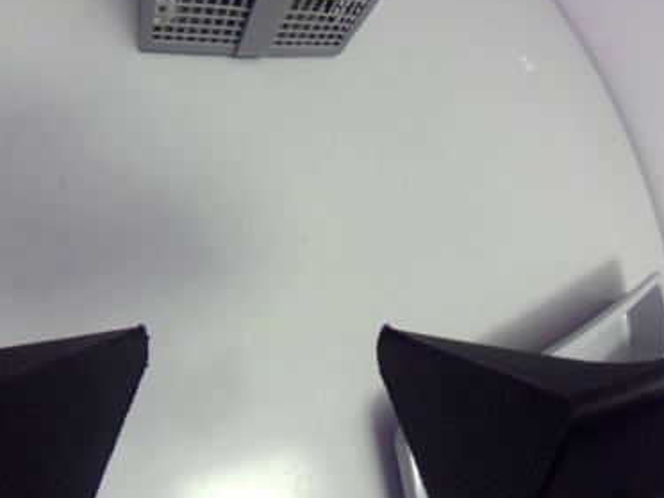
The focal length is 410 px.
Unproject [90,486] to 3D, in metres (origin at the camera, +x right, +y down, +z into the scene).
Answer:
(-0.049, 0.052, 0.064)

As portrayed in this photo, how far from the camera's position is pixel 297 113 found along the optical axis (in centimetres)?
24.9

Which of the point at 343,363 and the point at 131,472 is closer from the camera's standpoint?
the point at 131,472

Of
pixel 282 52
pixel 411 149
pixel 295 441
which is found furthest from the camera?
pixel 411 149

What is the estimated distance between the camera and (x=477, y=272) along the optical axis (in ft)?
0.92

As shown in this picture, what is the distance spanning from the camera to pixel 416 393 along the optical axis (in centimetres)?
8.6

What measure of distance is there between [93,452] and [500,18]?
550 mm

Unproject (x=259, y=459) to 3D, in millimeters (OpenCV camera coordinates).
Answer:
(-34, 110, 189)

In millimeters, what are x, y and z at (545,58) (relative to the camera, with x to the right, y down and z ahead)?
(293, -243, 442)

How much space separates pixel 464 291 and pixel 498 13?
0.38 m

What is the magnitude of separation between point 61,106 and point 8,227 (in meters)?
0.08

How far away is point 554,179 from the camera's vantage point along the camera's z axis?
361 mm

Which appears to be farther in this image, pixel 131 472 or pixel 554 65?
pixel 554 65

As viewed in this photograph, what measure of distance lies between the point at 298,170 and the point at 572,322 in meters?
0.28

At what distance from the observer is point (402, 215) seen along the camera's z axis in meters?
0.26

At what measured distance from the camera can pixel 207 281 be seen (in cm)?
20.1

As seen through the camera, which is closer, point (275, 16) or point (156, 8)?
point (156, 8)

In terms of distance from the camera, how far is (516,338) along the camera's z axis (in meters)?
0.28

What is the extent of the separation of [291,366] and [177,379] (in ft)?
0.20

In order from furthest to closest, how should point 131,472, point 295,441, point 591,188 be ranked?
point 591,188, point 295,441, point 131,472

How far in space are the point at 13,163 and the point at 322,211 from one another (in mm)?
182

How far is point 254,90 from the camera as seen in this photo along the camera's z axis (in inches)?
9.48

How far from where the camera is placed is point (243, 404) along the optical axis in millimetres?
193
